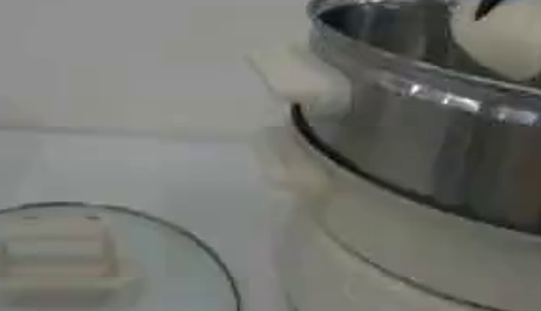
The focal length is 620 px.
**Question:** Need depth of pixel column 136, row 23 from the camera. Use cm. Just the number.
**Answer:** 70.1

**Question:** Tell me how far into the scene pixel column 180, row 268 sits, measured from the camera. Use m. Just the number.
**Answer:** 0.521

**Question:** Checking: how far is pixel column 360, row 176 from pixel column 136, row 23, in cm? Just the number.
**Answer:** 41.6

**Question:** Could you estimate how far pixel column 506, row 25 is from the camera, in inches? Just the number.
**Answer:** 18.3

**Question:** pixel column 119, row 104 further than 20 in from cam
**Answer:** Yes.

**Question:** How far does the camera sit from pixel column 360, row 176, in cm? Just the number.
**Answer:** 37.6

